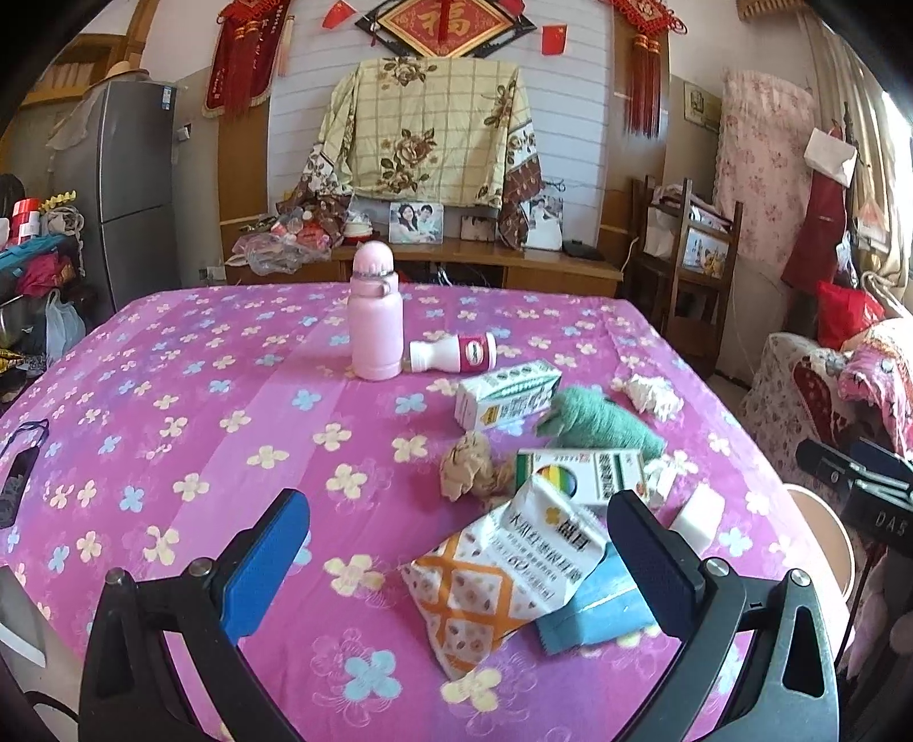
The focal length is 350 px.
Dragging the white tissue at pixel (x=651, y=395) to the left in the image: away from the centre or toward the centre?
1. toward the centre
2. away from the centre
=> 1.
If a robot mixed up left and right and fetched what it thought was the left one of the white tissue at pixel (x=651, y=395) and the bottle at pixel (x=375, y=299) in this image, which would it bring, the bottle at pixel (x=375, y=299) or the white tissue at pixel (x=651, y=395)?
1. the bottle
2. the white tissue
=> 2.
